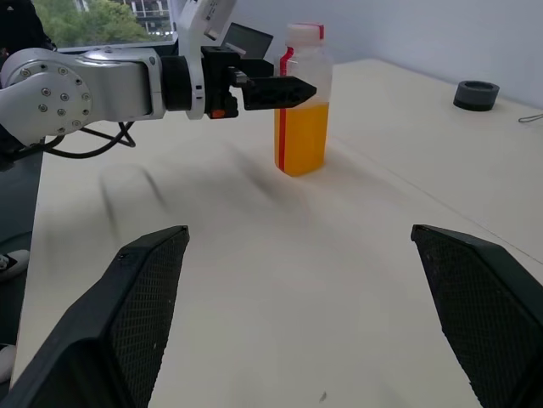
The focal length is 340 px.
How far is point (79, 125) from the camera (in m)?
0.27
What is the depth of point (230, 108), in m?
0.33
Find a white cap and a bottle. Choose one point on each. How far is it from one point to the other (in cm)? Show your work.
White cap: at (302, 33), depth ≈ 33.3 cm
Bottle: at (300, 125), depth ≈ 37.7 cm
Difference in the image plane ≈ 8.3 cm
Depth difference = 37.7 − 33.3 = 4.4 cm
Total distance = √(difference in the image plane² + depth difference²) = √(8.3² + 4.4²) = 9.4 cm
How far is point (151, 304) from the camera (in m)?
0.07
